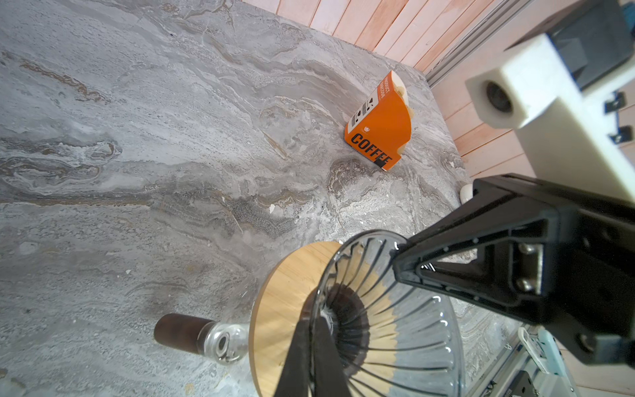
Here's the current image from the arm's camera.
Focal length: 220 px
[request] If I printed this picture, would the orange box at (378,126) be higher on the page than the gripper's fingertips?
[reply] Yes.
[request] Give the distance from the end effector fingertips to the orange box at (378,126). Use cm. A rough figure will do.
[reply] Looks like 35 cm.
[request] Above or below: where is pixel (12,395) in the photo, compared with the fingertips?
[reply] In the photo, pixel (12,395) is below the fingertips.
